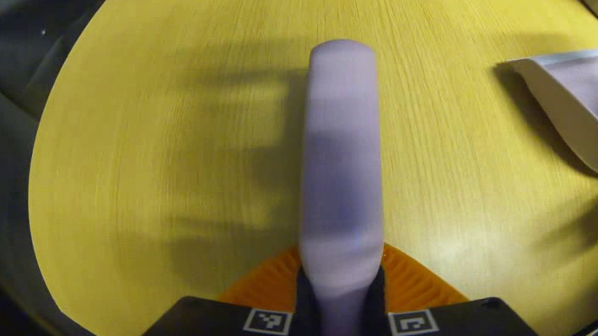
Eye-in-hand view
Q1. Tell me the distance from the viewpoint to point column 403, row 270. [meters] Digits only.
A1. 0.109

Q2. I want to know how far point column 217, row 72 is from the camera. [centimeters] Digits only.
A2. 21.4

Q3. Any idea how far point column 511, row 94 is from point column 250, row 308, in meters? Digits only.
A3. 0.243

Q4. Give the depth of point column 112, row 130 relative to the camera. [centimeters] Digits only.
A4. 22.3

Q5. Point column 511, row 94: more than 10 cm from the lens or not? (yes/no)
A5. yes

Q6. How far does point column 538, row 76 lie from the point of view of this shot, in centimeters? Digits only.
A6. 13.9

